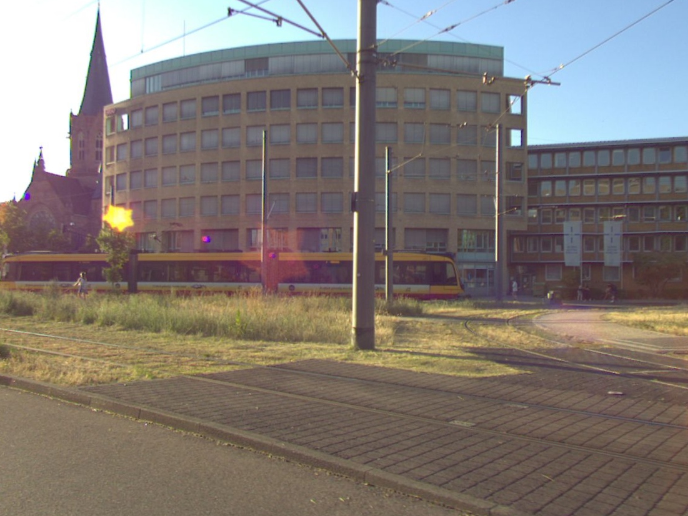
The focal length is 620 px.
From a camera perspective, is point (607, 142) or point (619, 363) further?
point (607, 142)

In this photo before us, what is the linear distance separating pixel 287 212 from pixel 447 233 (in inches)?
653

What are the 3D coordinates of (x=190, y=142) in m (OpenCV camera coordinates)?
(-16.76, -12.29, 68.20)

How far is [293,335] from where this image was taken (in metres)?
15.2

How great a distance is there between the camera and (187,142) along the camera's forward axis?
6834cm

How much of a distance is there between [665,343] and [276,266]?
3202 centimetres

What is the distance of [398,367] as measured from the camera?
10090 millimetres

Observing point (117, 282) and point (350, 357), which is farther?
point (117, 282)

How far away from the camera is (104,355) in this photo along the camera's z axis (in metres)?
11.3

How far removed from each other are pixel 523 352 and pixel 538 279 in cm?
6066

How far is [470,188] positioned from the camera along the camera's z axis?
211 feet

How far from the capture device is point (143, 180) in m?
71.3

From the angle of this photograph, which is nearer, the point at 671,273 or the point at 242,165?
the point at 671,273

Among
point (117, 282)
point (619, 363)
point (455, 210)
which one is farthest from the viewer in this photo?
point (455, 210)

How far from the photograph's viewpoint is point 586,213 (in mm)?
73239

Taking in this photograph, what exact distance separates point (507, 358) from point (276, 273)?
108 feet

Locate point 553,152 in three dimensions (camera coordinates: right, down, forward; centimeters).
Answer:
(2353, -1149, 7022)

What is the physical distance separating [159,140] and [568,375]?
67.1 m

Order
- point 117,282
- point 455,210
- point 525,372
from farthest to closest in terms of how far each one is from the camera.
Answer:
point 455,210 > point 117,282 > point 525,372

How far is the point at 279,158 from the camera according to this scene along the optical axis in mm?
64544

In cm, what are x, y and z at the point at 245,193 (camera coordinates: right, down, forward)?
(-1033, -650, 6528)

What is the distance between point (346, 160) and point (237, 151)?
11.8m

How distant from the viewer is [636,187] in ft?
237
